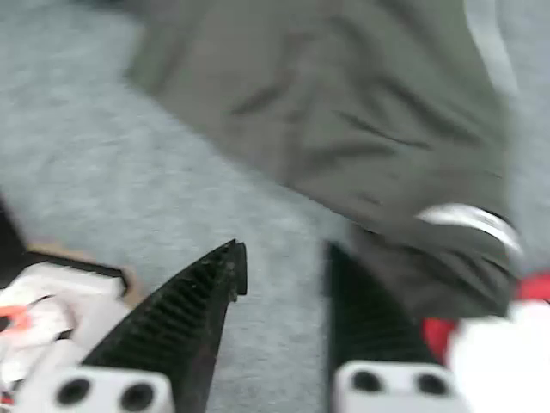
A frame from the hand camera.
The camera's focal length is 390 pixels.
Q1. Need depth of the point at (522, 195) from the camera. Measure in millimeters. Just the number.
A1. 253

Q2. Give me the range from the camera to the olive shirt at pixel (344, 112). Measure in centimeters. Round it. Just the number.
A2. 22

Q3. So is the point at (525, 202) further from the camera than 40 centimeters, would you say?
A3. nope

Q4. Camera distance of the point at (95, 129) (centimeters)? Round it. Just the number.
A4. 22

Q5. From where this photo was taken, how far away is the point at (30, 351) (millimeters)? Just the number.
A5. 239

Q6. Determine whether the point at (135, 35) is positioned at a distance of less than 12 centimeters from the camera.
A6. nope

